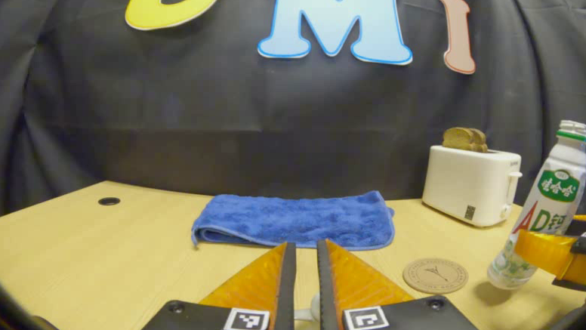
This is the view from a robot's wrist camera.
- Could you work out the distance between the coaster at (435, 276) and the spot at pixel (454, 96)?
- approx. 55.2 cm
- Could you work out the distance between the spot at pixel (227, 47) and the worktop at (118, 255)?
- approx. 54.5 cm
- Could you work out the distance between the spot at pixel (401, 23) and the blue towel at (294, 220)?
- approx. 61.4 cm
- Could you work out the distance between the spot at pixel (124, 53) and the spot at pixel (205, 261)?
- approx. 61.4 cm
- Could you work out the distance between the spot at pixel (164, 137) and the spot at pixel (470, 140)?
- approx. 72.0 cm
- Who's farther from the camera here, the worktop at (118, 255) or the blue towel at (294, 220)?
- the blue towel
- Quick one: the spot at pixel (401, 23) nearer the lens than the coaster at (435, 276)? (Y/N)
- N
